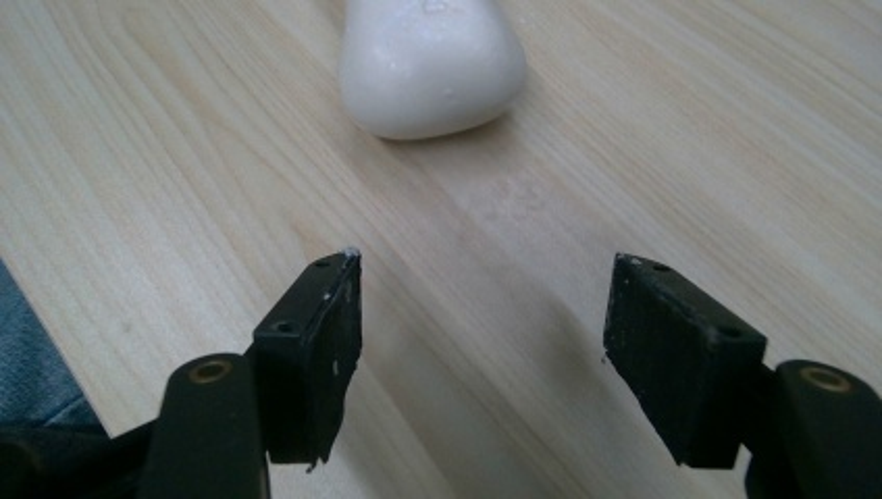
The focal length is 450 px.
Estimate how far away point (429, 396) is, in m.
0.12
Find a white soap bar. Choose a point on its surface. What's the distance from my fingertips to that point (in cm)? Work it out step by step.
Where the fingertips would meet: at (476, 275), depth ≈ 11.2 cm
White soap bar: at (433, 63), depth ≈ 11.4 cm
Ahead = object depth - fingertip depth = 11.4 - 11.2 = 0.2 cm
Right of the fingertips ≈ -1.0 cm
Down from the fingertips ≈ -5.3 cm
Straight-line distance = sqrt(ahead^2 + right^2 + down^2) = sqrt(0.2^2 + (-1.0)^2 + (-5.3)^2) = 5.4 cm
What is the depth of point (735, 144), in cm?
13.9
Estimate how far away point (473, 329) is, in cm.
12.2
